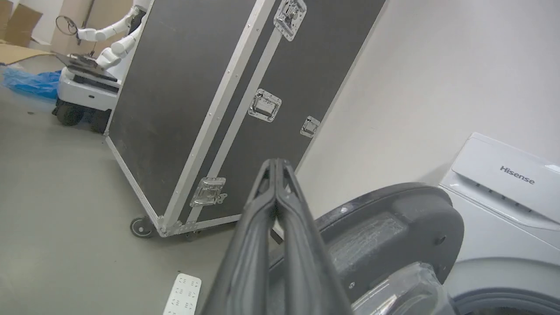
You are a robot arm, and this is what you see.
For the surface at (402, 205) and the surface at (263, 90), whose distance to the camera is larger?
surface at (263, 90)
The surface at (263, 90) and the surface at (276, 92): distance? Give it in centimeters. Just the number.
7.3
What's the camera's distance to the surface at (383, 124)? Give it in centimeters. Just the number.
108.3
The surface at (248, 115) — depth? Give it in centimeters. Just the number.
82.2
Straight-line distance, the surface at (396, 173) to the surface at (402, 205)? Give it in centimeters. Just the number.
91.3
